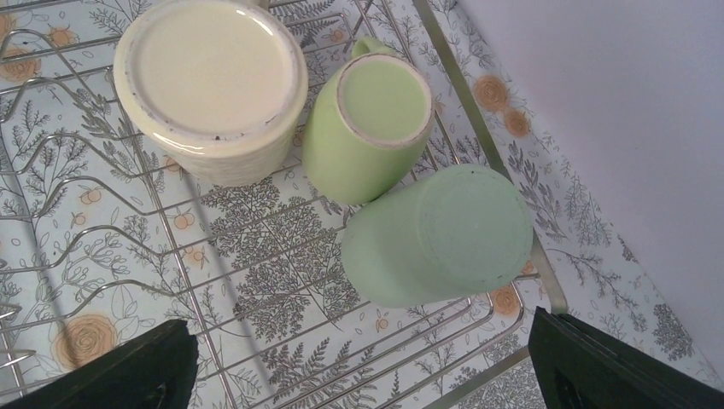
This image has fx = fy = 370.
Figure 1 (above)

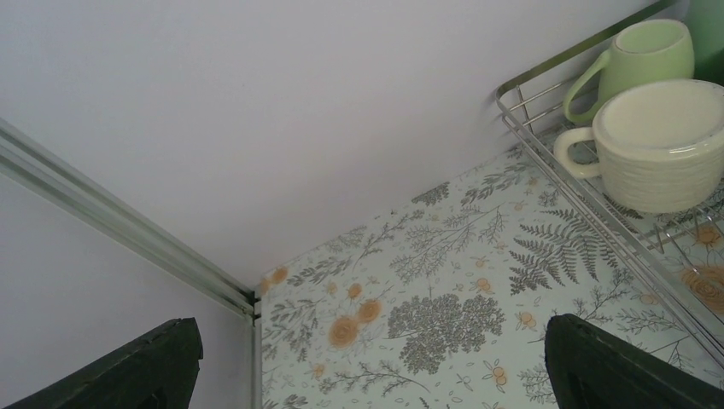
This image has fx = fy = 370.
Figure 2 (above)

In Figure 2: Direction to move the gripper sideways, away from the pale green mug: left.
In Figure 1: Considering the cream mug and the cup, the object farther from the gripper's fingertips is the cream mug.
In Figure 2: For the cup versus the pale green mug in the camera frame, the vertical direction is down.
